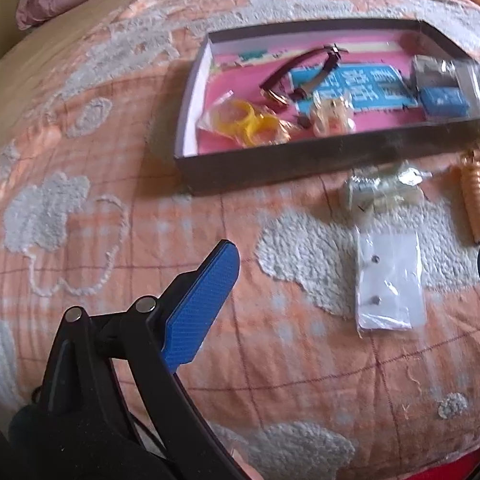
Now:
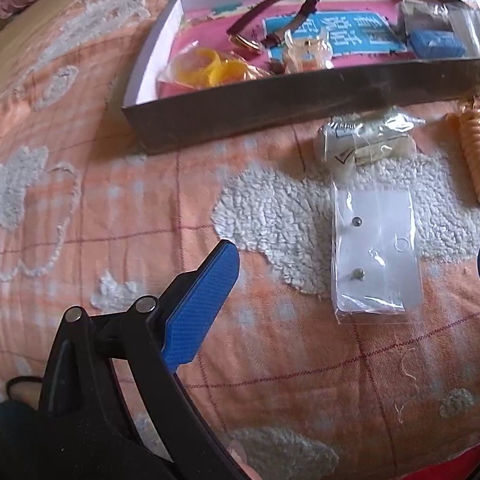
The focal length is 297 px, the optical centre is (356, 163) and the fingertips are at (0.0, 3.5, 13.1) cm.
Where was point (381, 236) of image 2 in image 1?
[395, 270]
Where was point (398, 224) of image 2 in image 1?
[407, 260]
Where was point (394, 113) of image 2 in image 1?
[406, 167]
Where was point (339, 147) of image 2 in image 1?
[361, 198]
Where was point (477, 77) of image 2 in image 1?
[479, 131]
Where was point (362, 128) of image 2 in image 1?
[380, 183]
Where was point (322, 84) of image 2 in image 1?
[345, 143]
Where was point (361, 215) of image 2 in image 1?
[379, 254]
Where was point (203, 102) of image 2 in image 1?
[245, 157]
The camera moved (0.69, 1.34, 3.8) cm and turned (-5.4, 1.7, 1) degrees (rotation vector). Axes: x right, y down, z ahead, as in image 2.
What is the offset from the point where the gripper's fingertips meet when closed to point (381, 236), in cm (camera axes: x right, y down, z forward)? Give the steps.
In image 1: (395, 270)
Lens distortion: small
Corrected for the turn = (395, 270) rotated by (5.4, -1.7, -1) degrees = (387, 238)
Parallax in x = 387 - 381 = 6 px, too small to triangulate
Depth ≈ 14.3 cm
Right of the camera = (x - centre x) * depth / focal length = (381 - 356) * 14.3 / 297 = 1.2 cm
Down from the camera = (y - centre y) * depth / focal length = (236 - 163) * 14.3 / 297 = 3.5 cm
From the fingertips = (right, down, depth) - fingertips = (1.2, 3.5, 14.3) - (0.0, 3.5, 13.1) = (1.2, 0.0, 1.2) cm
Between the fingers? maybe
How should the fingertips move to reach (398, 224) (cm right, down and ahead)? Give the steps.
In image 1: (407, 260)
Lens distortion: small
Corrected for the turn = (407, 260) rotated by (5.4, -1.7, -1) degrees = (398, 229)
Parallax in y = 229 - 224 = 5 px, too small to triangulate
Depth ≈ 14.6 cm
Right of the camera = (x - centre x) * depth / focal length = (398 - 356) * 14.6 / 297 = 2.1 cm
Down from the camera = (y - centre y) * depth / focal length = (224 - 163) * 14.6 / 297 = 3.0 cm
From the fingertips = (right, down, depth) - fingertips = (2.1, 3.0, 14.6) - (0.0, 3.5, 13.1) = (2.1, -0.5, 1.5) cm
Between the fingers? no
